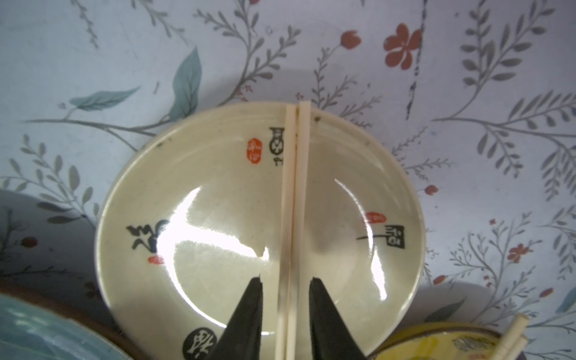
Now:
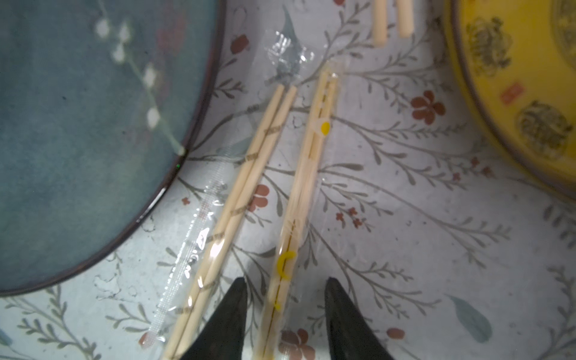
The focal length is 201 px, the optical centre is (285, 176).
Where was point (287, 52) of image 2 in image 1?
out of view
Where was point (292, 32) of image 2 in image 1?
out of view
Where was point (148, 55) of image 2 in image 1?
out of view
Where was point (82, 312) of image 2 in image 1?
out of view
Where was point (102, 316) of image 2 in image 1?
out of view
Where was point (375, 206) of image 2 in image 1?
out of view
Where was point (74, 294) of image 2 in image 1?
out of view
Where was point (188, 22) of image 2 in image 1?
out of view
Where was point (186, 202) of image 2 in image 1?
out of view
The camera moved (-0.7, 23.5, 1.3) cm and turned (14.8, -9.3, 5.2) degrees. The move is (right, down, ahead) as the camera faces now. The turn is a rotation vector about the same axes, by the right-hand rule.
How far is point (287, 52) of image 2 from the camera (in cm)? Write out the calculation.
Match in image 1: out of view, so can't triangulate
Depth by eye ~ 9.3 cm
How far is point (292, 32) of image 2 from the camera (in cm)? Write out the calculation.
Match in image 1: out of view, so can't triangulate
Depth by eye ~ 9.3 cm
